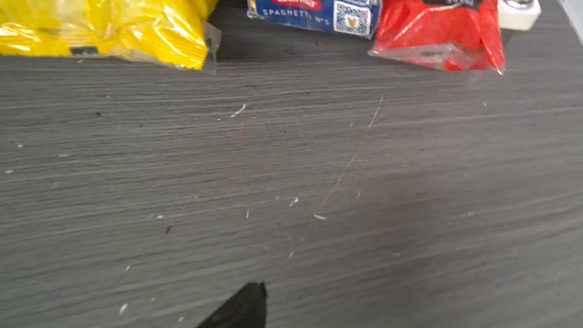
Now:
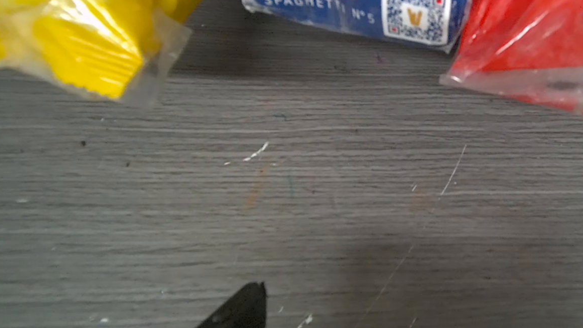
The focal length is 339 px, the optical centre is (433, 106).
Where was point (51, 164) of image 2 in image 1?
[77, 130]
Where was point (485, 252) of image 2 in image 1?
[398, 155]
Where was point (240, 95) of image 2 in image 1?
[216, 74]
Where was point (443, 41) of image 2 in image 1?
[367, 33]
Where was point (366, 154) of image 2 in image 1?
[316, 107]
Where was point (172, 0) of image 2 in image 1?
[205, 12]
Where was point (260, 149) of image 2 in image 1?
[240, 108]
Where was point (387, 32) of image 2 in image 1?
[335, 29]
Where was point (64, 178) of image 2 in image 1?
[93, 138]
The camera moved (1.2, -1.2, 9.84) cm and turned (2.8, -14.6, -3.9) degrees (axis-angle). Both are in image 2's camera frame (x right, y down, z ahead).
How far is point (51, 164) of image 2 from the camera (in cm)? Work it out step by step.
In image 1: (77, 130)
Lens distortion: small
Corrected for the turn = (77, 130) rotated by (-2.8, 14.6, 3.9) degrees = (221, 123)
Shift in x = 221 - 51 = 170 px
Pixels from centre = 221 - 433 = -212 px
Depth = (focal length · move right - pixels from centre · move ahead) / shift = (339 · 1.2 - (-212) · 9.84) / 170 = (406.8 - (-2086.08)) / 170 = 2492.88 / 170 = 14.7 cm
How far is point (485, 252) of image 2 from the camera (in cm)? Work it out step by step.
In image 1: (398, 155)
Lens distortion: small, but non-square pixels can throw off triangulation
Estimated depth ≈ 14.2 cm
